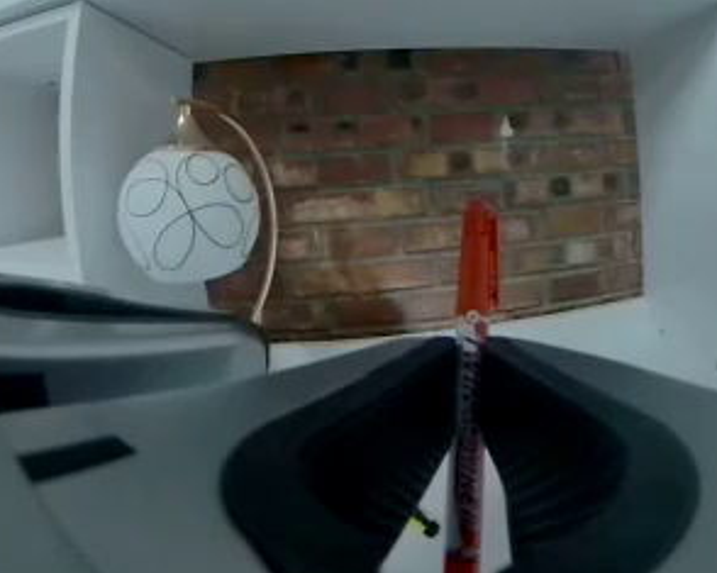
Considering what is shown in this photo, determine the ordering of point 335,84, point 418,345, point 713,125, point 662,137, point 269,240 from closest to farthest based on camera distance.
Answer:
point 418,345 → point 713,125 → point 662,137 → point 335,84 → point 269,240

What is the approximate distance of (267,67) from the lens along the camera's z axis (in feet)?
1.753

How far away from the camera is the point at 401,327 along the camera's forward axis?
25.07 inches

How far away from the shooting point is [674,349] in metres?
0.447

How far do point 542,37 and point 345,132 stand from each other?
0.334 m

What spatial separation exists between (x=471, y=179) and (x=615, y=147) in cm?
27.2

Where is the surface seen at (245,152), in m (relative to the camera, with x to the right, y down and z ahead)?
(-0.191, -0.204, 0.584)

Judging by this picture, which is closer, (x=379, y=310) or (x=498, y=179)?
(x=498, y=179)

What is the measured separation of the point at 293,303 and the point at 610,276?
55.4 cm

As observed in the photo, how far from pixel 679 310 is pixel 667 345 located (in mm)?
72

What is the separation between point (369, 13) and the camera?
1.072 feet

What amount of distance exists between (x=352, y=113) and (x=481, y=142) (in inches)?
8.39

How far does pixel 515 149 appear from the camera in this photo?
0.521 meters

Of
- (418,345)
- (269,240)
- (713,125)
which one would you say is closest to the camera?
(418,345)

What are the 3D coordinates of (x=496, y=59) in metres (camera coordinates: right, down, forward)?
(0.207, -0.356, 0.478)

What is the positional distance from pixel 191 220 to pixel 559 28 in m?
0.465

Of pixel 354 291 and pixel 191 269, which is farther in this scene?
pixel 354 291

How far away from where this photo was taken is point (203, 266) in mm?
332

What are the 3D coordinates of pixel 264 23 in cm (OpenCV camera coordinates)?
(-12.5, -28.0, 35.3)

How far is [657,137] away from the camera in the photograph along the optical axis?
382 mm

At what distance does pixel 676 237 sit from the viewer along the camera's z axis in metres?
0.395

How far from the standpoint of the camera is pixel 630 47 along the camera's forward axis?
368 mm

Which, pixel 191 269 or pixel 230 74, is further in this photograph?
pixel 230 74
